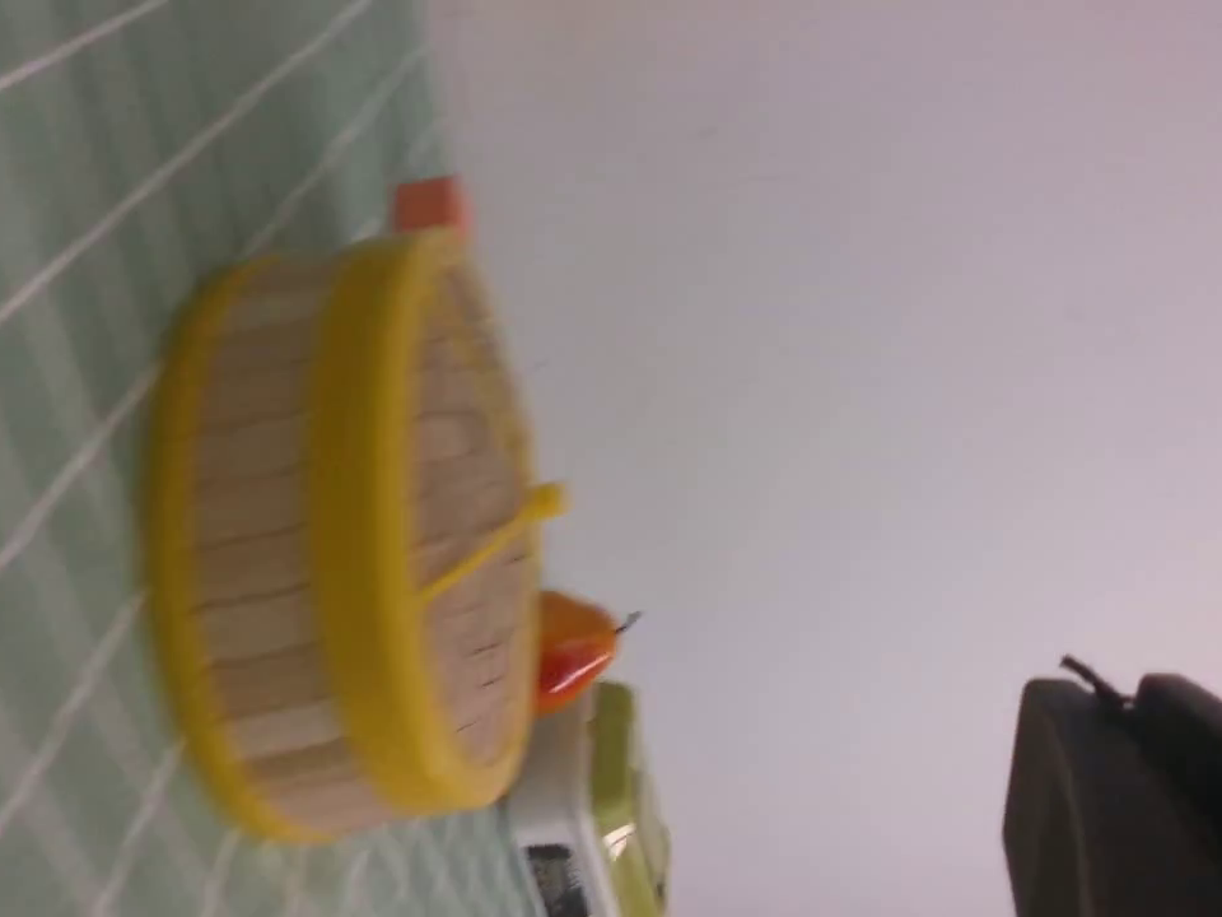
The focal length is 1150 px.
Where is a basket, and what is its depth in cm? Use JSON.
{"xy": [236, 534], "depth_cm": 34.7}
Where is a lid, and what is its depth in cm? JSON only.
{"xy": [363, 510], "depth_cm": 34.7}
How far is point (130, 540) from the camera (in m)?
0.321
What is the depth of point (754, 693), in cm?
89.0
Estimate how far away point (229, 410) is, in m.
0.350
